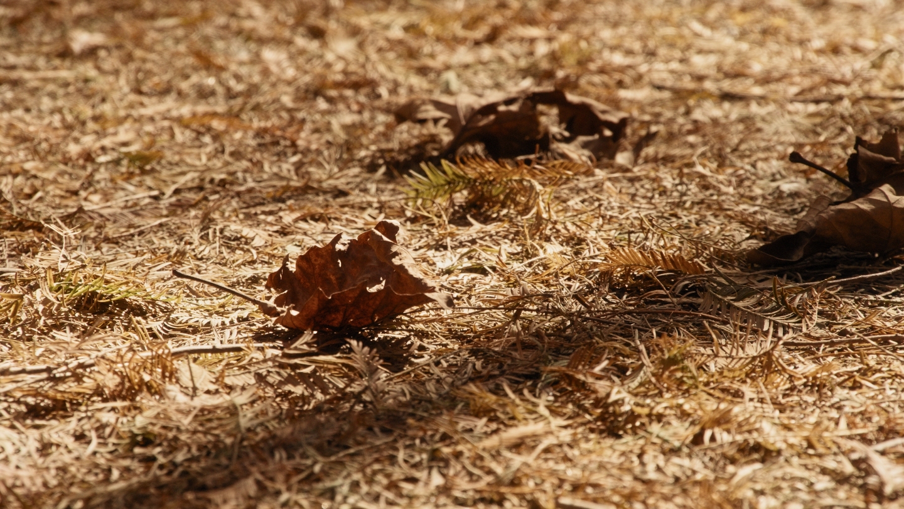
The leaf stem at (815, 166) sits 18.7 in from the camera.
